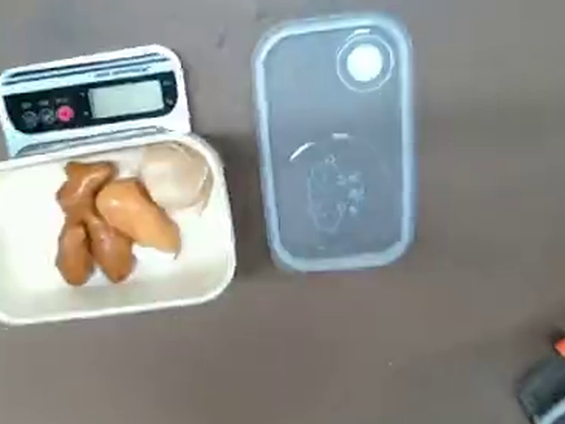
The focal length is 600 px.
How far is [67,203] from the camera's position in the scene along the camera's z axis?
437mm

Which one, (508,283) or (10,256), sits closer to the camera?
(10,256)

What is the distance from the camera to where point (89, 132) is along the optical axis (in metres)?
0.457

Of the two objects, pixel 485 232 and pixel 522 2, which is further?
pixel 485 232

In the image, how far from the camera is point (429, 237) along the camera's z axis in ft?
1.624

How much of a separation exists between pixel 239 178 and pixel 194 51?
4.01 inches

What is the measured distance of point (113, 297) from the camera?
43.4 cm

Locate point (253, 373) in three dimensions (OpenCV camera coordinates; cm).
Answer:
(-2.7, 14.7, 53.2)

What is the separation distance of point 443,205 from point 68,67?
30.6 cm

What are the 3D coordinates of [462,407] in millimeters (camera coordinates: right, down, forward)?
(159, 175, 538)

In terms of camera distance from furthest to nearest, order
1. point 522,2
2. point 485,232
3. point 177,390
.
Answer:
1. point 177,390
2. point 485,232
3. point 522,2

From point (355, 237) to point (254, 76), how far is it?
15.0cm

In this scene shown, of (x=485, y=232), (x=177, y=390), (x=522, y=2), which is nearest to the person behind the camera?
(x=522, y=2)

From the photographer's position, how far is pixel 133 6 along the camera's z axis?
0.449 metres

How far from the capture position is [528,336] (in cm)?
51.7

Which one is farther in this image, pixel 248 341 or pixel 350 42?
pixel 248 341

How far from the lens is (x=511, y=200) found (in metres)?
0.486

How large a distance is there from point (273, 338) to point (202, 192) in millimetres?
164

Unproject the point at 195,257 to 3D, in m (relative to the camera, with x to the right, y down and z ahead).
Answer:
(-0.068, 0.036, 0.460)

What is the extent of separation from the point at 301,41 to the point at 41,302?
0.278 meters

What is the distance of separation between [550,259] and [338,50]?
235 millimetres

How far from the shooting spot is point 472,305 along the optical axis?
51.1cm

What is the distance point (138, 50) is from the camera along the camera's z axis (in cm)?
44.8
